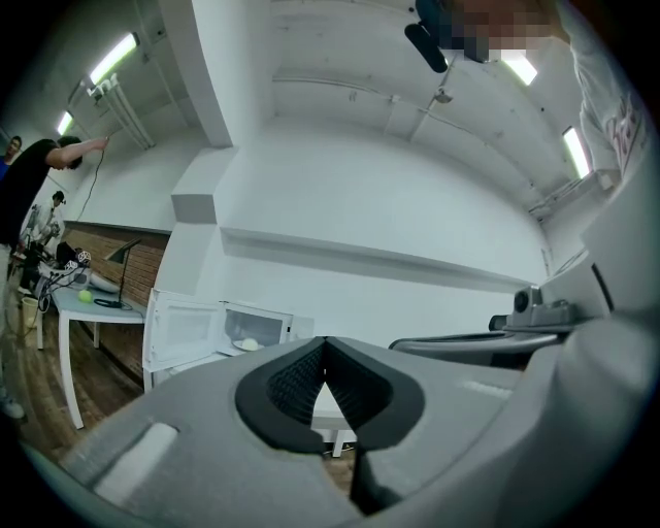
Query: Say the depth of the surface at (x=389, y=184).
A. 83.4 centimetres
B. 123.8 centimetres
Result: B. 123.8 centimetres
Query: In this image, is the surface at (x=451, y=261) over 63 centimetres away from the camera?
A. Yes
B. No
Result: A. Yes
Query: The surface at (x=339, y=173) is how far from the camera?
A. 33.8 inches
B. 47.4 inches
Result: B. 47.4 inches
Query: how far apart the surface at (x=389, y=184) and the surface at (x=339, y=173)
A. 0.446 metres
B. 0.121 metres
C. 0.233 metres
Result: A. 0.446 metres
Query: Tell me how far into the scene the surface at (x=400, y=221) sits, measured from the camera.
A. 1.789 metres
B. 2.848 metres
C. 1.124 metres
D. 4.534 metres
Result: C. 1.124 metres
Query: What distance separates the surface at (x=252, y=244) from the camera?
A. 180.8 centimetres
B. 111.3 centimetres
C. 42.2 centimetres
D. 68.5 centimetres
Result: B. 111.3 centimetres
